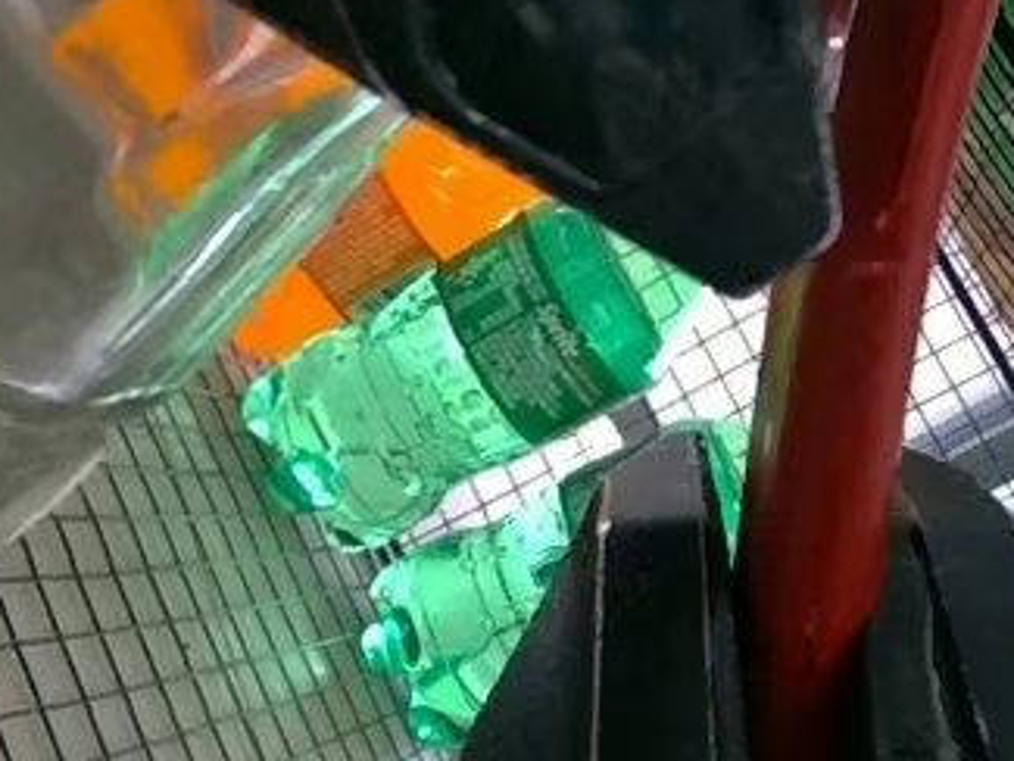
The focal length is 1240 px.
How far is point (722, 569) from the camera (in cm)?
7.8
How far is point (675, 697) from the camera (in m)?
0.066
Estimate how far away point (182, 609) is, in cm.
27.4
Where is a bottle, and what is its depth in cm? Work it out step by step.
Position in the image: (503, 347)
Endpoints: (421, 280), (525, 450)
Span in the image = sqrt((525 - 421)^2 + (450 - 280)^2) = 199 px
Real span: about 5.7 cm
Distance = focal length * real span / span in the image = 1240 * 5.7 / 199 = 35.5 cm
